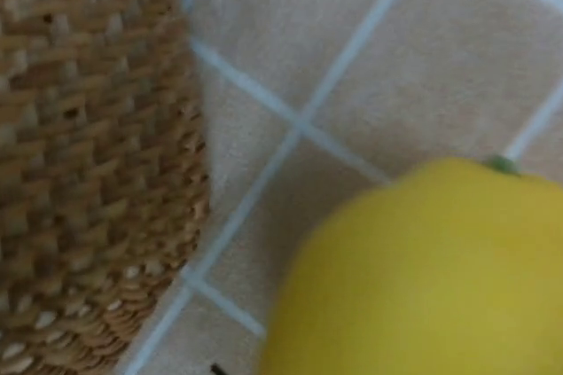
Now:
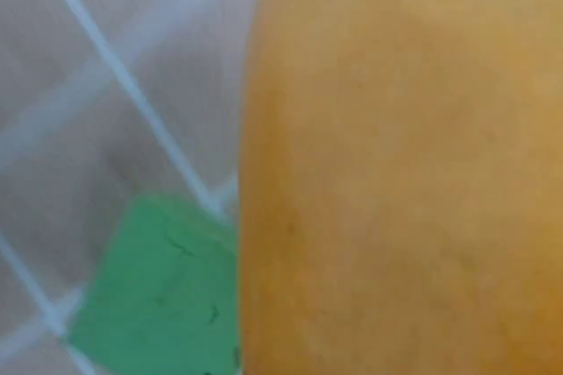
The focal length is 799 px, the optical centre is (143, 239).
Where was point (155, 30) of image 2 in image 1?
out of view
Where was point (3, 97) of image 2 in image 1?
out of view
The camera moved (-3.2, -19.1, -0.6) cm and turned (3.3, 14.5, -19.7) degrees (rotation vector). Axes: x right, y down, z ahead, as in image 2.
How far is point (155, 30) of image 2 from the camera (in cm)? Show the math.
In image 1: out of view, so can't triangulate
Depth by eye ≈ 19.1 cm
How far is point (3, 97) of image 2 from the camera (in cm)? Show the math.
In image 1: out of view, so can't triangulate
Depth by eye ≈ 20.0 cm
